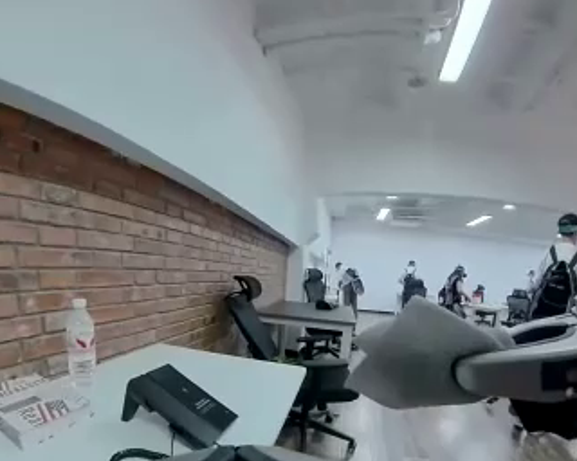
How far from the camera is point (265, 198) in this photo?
1.98 m

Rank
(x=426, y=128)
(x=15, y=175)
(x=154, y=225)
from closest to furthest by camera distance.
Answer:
(x=15, y=175) → (x=154, y=225) → (x=426, y=128)

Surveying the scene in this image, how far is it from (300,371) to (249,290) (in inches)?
31.12

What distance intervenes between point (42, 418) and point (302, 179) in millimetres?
3340

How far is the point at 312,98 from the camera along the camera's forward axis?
341.3 centimetres

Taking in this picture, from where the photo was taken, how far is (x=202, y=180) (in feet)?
3.67

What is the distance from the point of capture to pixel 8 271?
42.7 centimetres

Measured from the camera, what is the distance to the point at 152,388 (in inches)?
15.18

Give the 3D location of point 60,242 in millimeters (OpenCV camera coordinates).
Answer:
(-600, -7, 585)

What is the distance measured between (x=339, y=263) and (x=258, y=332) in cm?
355.0

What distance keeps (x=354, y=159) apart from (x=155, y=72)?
2907 mm

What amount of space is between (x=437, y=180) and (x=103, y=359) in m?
3.64

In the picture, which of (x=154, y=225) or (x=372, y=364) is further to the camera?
(x=154, y=225)

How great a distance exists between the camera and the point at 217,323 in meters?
1.48

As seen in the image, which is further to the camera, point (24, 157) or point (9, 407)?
point (24, 157)

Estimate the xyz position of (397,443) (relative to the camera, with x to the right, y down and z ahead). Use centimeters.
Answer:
(81.7, 135.4, 145.0)

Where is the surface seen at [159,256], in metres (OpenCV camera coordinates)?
(-0.511, 0.086, 1.015)

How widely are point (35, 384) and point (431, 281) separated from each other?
5.16 metres

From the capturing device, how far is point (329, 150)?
3.53 meters

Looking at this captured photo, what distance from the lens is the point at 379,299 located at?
4.61 m

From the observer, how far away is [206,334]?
1.34 m

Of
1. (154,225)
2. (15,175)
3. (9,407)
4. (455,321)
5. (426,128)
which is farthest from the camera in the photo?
(426,128)

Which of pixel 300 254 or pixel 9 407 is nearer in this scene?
pixel 9 407
